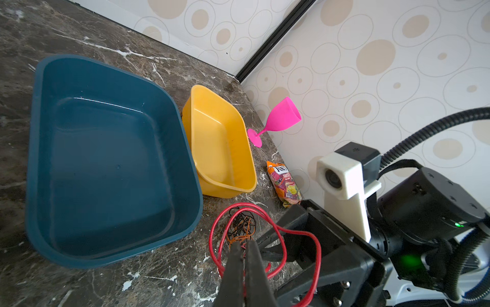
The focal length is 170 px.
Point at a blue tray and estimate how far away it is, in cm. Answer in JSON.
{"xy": [114, 195], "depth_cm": 22.8}
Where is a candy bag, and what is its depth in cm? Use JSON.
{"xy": [288, 192], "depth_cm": 52.9}
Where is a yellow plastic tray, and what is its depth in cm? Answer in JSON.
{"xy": [211, 118], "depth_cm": 47.2}
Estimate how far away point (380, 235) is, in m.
0.19
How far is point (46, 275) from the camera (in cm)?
16.2
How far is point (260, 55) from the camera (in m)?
0.77
